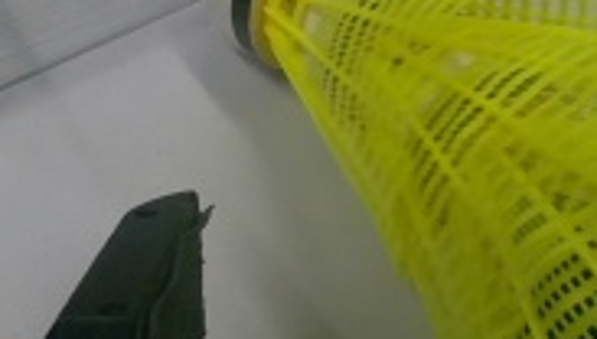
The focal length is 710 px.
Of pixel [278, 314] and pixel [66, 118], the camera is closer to pixel [278, 314].
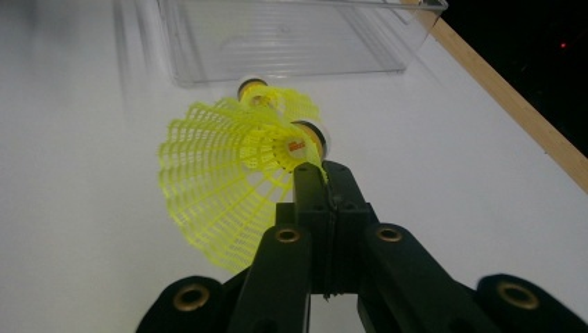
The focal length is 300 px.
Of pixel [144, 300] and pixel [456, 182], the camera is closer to pixel [144, 300].
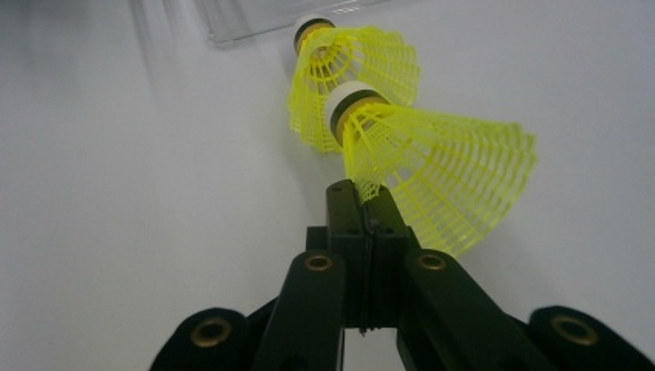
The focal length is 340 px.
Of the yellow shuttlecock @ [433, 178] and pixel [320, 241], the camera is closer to pixel [320, 241].
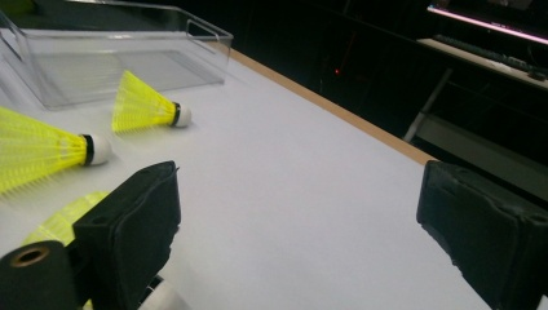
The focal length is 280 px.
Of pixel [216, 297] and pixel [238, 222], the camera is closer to pixel [216, 297].
